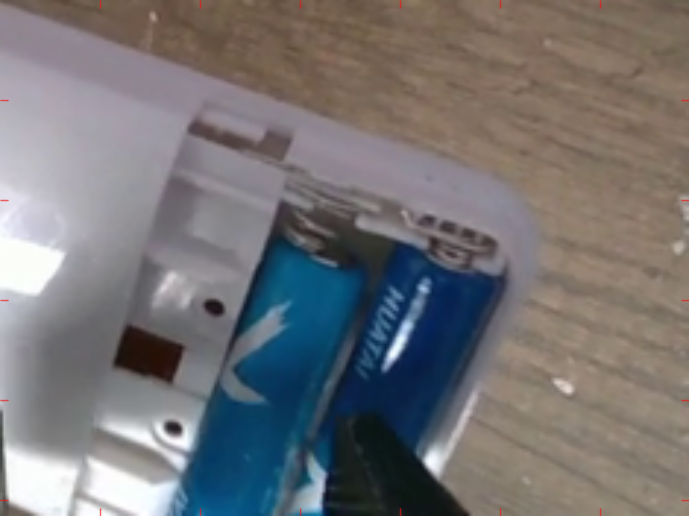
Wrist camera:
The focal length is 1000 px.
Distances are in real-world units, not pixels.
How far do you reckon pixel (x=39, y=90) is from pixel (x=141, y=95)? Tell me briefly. The distance is about 0.010 metres.
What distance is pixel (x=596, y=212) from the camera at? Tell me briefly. Looks like 0.264 metres.
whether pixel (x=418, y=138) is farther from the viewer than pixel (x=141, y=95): yes
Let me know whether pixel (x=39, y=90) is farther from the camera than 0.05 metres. yes
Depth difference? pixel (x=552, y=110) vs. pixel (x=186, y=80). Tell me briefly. Something like 0.161 metres.
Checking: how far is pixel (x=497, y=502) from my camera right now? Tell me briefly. Its depth is about 0.296 metres.
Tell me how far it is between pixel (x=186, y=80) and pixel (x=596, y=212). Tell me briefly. About 0.183 metres.
